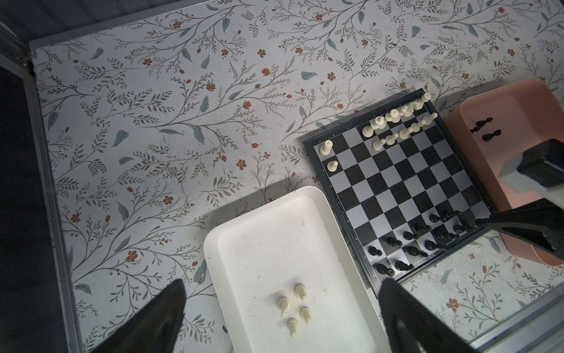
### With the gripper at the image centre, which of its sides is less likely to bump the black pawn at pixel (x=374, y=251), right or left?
Left.

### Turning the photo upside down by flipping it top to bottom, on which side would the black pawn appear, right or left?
Right.

